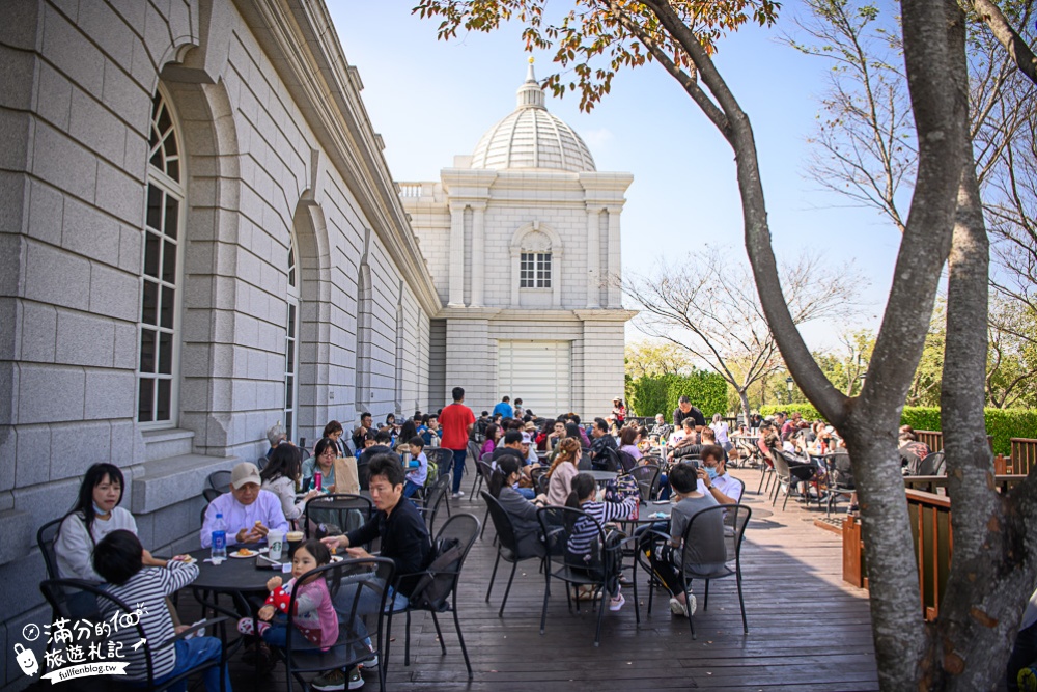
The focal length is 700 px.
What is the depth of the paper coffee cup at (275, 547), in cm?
443.8
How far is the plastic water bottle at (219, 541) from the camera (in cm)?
447.3
